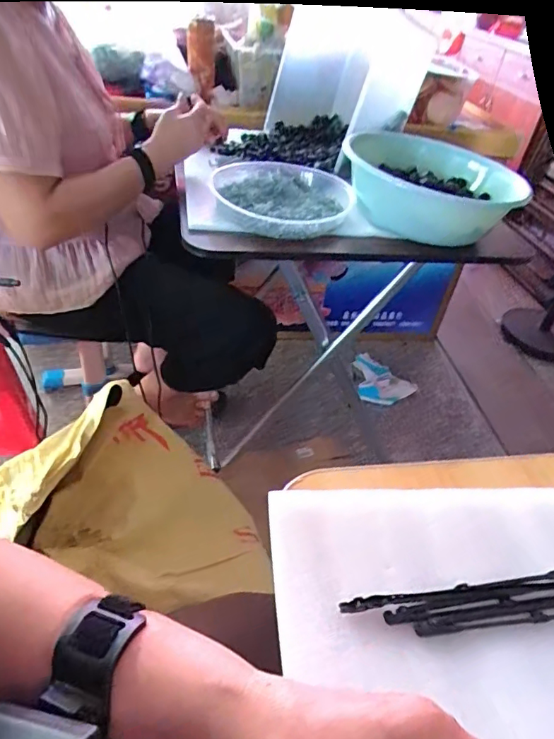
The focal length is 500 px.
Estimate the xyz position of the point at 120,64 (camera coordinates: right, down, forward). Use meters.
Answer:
(-0.425, -0.829, 1.365)

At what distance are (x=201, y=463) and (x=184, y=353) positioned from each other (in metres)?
0.319

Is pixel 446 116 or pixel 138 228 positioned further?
pixel 446 116

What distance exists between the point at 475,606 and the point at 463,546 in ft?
0.127

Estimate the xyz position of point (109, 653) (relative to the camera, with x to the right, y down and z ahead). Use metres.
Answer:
(-0.082, 0.139, 0.246)

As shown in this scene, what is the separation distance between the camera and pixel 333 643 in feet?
0.998

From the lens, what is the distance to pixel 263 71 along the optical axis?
1229mm

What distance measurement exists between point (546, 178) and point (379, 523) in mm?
2390

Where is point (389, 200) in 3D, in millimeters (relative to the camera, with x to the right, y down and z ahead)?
(177, -267, 793)

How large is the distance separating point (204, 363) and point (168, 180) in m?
0.387

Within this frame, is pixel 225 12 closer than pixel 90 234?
No

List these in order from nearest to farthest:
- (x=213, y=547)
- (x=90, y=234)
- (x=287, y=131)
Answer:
(x=213, y=547) < (x=90, y=234) < (x=287, y=131)

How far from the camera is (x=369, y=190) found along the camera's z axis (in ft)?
2.589

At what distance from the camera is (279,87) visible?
3.615ft

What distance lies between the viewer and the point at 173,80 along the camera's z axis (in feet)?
4.066

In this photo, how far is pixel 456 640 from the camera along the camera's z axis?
1.026 ft

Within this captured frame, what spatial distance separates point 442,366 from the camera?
171.2 cm

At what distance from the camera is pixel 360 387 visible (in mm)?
1547

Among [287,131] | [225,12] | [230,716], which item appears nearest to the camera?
[230,716]

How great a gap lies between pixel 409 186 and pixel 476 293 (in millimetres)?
1385

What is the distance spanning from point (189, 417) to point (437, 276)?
36.57 inches

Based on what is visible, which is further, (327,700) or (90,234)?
(90,234)

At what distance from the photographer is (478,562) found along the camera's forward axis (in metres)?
0.346
